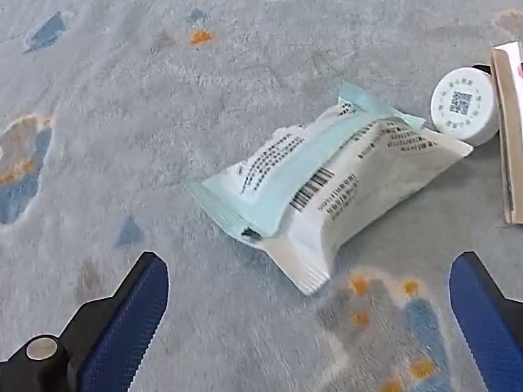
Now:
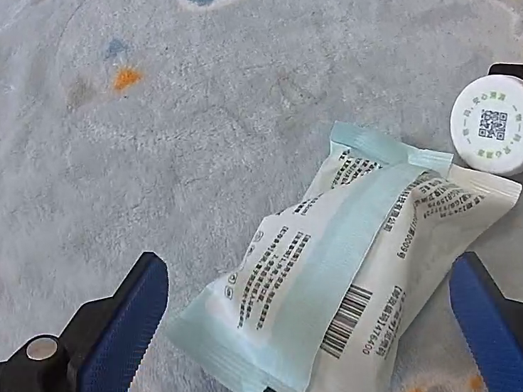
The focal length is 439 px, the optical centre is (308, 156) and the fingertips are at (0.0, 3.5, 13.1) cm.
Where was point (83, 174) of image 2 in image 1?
[154, 94]
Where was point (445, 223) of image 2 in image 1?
[405, 157]
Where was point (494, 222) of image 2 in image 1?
[446, 169]
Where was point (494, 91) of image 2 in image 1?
[465, 78]
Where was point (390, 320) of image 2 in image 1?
[341, 193]
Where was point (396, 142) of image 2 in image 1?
[386, 107]
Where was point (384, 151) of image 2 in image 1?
[374, 107]
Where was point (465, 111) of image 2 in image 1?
[443, 92]
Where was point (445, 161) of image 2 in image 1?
[419, 123]
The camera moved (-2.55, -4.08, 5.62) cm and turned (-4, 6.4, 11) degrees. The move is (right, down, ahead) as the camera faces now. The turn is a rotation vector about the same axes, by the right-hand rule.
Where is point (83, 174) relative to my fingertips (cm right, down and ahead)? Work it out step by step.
Same point in image 1: (154, 94)
Lens distortion: large, but it mostly cancels out here
With the camera's turn undone = (154, 94) rotated by (4, -6.4, -11) degrees = (82, 96)
Parallax in y = 96 − 174 = -78 px
Pixels from centre = 96 − 156 = -60 px
Depth = (focal length × move down − pixels from centre × move ahead) ÷ parallax = (439 × (-4.08) − (-60) × 5.62) ÷ (-78) = (-1791.12 − (-337.2)) ÷ (-78) = -1453.92 ÷ (-78) = 18.6 cm
Right of the camera ≈ -10.6 cm
Down from the camera ≈ 0.8 cm
Offset = (right, down, depth) − fingertips = (-10.6, 0.8, 18.6) − (0.0, 3.5, 13.1) = (-10.6, -2.7, 5.5) cm
If I closed now, would that point be between the fingertips? no
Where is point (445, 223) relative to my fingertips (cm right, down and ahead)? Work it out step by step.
Same point in image 1: (405, 157)
Lens distortion: small
With the camera's turn undone = (405, 157) rotated by (4, -6.4, -11) degrees = (351, 113)
Parallax in y = 113 − 223 = -110 px
Pixels from centre = 113 − 156 = -43 px
Depth = (focal length × move down − pixels from centre × move ahead) ÷ parallax = (439 × (-4.08) − (-43) × 5.62) ÷ (-110) = (-1791.12 − (-241.66)) ÷ (-110) = -1549.46 ÷ (-110) = 14.1 cm
Right of the camera ≈ 4.6 cm
Down from the camera ≈ 2.2 cm
Offset = (right, down, depth) − fingertips = (4.6, 2.2, 14.1) − (0.0, 3.5, 13.1) = (4.6, -1.3, 1.0) cm
If I closed now, would that point be between the fingertips? maybe
